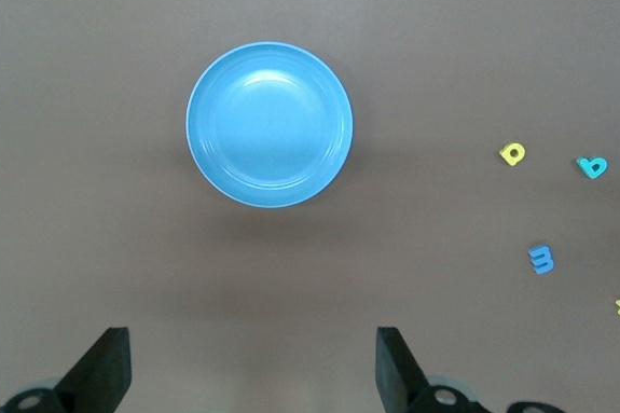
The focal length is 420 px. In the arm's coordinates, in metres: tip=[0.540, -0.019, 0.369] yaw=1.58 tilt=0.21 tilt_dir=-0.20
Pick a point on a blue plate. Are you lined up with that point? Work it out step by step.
Blue plate: at (271, 125)
Going straight down, the gripper lands at: (284, 143)
Offset right in the image ~ -0.015 m
Offset up in the image ~ 0.022 m
Image right, in the arm's axes = (cos(yaw), sin(yaw)) = (cos(1.58), sin(1.58)) = (-0.009, 1.000)
Image up, in the arm's axes = (-sin(yaw), cos(yaw)) = (-1.000, -0.009)
Move = offset right * image right + offset up * image up = -0.015 * (-0.009, 1.000) + 0.022 * (-1.000, -0.009) = (-0.022, -0.015) m
Target = tip + move = (0.540, -0.019) + (-0.022, -0.015) = (0.518, -0.034) m
Length of the move = sqrt((-0.022)**2 + (-0.015)**2) = 0.027 m
Lined up (within 0.02 m)? 0.027 >= 0.02, so no
